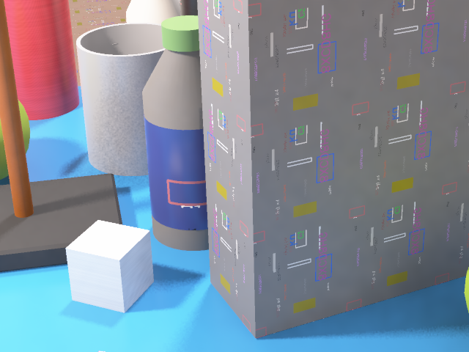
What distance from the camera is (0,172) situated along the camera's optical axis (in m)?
0.668

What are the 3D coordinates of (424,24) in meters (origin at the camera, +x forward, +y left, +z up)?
(0.474, -0.096, 0.076)

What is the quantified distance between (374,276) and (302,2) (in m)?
0.171

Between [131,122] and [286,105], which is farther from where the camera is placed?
[131,122]

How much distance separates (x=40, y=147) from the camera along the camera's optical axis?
0.747m

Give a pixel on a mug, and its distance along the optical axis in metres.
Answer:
[117,93], 0.667 metres

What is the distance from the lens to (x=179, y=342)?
51.1 centimetres

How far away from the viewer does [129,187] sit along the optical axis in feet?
2.229

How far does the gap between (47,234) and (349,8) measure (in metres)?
0.251

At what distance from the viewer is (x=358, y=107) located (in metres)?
0.478

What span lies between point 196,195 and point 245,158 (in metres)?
0.115

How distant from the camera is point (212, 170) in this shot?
519 mm

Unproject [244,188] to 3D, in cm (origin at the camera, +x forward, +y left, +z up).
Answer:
(48.0, -0.5, -0.6)

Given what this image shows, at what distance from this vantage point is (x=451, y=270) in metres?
0.554

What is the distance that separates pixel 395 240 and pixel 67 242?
20.1 cm

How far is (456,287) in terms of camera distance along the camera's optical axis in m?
0.551

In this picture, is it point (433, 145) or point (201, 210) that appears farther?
point (201, 210)

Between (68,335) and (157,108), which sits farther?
(157,108)
